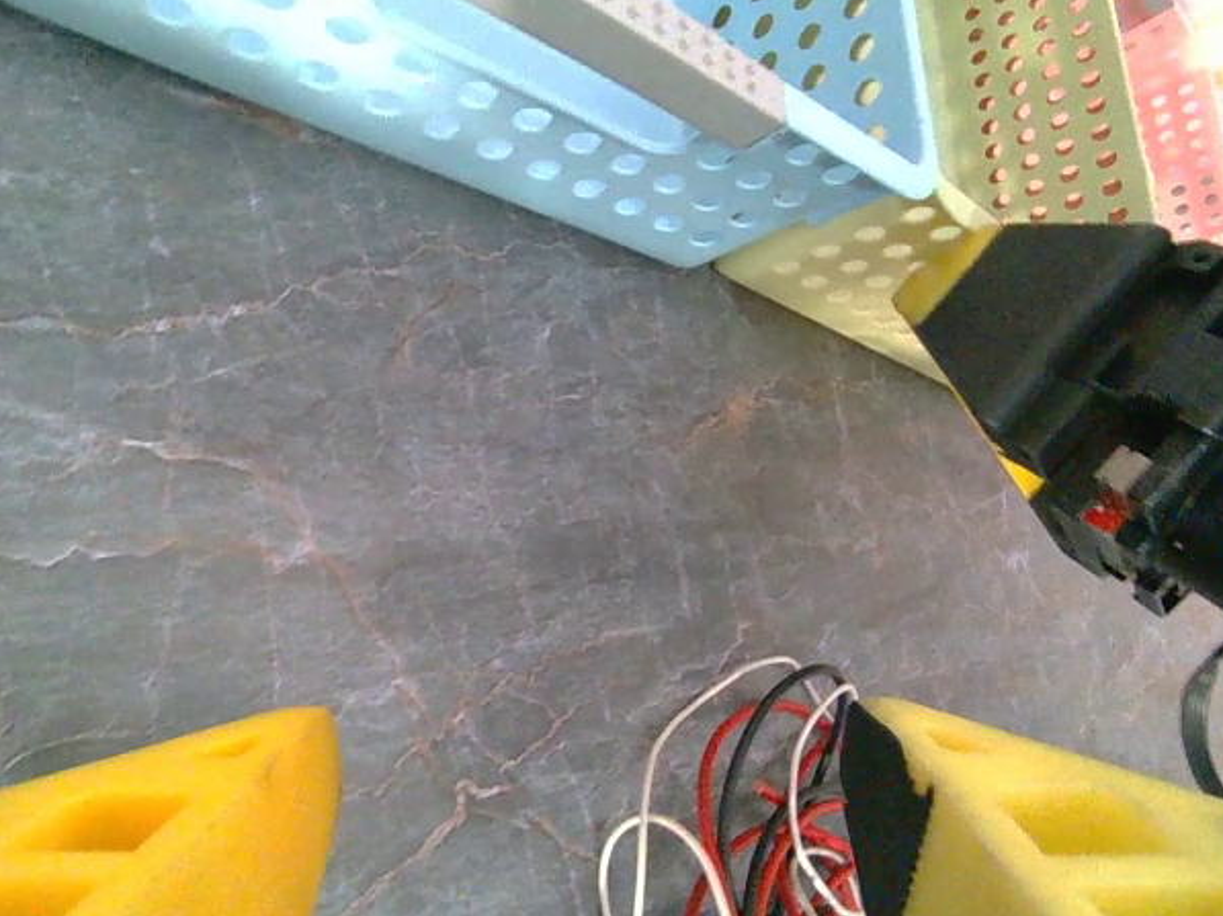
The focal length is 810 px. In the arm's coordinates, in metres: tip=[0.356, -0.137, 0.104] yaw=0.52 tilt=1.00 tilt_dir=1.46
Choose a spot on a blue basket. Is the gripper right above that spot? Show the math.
Blue basket: at (345, 42)
Going straight down, the gripper lands at: (284, 722)
Gap right in the picture: about -0.016 m (as if seen from straight overhead; perspective puts the point's pixel right of the landing spot)
Gap up in the picture: about 0.129 m
Picture right, in the arm's axes = (cos(yaw), sin(yaw)) = (cos(0.52), sin(0.52)) = (0.868, 0.497)
Picture up, in the arm's axes = (-sin(yaw), cos(yaw)) = (-0.497, 0.868)
Move = gap right * picture right + gap up * picture up = -0.016 * (0.868, 0.497) + 0.129 * (-0.497, 0.868) = (-0.078, 0.104) m
Target = tip + move = (0.356, -0.137) + (-0.078, 0.104) = (0.278, -0.033) m
Length of the move = sqrt((-0.078)^2 + 0.104^2) = 0.130 m
Lined up (within 0.02 m)? 0.130 >= 0.02, so no
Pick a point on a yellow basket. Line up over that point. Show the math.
Yellow basket: at (1035, 123)
Going straight down, the gripper lands at: (284, 722)
Gap right in the picture: about 0.330 m
Gap up in the picture: about 0.273 m
Picture right, in the arm's axes = (cos(yaw), sin(yaw)) = (cos(0.52), sin(0.52)) = (0.868, 0.497)
Picture up, in the arm's axes = (-sin(yaw), cos(yaw)) = (-0.497, 0.868)
Move = gap right * picture right + gap up * picture up = 0.330 * (0.868, 0.497) + 0.273 * (-0.497, 0.868) = (0.151, 0.401) m
Target = tip + move = (0.356, -0.137) + (0.151, 0.401) = (0.507, 0.264) m
Length of the move = sqrt(0.151^2 + 0.401^2) = 0.428 m
Lined up to begin with (within 0.02 m)? 0.428 >= 0.02, so no
